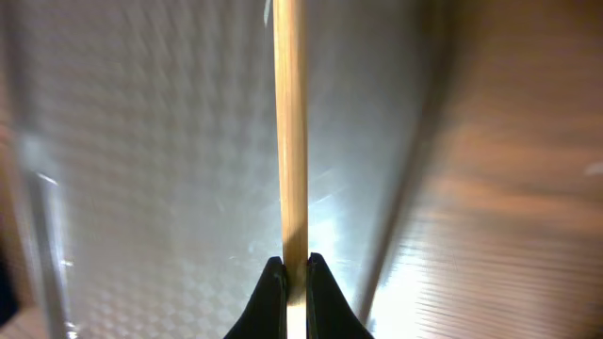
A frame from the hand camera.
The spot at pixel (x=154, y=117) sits 0.209 meters from the camera.
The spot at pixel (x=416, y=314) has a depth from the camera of 0.188 meters.
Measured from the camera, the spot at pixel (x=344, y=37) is 0.156 meters away.
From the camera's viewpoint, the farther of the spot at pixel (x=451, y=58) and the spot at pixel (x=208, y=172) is the spot at pixel (x=208, y=172).
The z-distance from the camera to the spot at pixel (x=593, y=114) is 0.134 meters.
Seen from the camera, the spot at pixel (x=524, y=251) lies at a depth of 0.159 meters.
